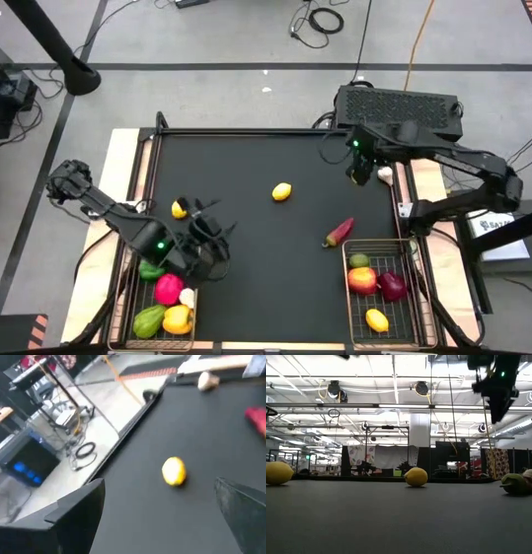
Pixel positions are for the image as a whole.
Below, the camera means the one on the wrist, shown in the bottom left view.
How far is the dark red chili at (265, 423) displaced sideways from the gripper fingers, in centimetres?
Right 25.4 centimetres.
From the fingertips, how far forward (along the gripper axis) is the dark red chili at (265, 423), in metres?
Approximately 0.287 metres.
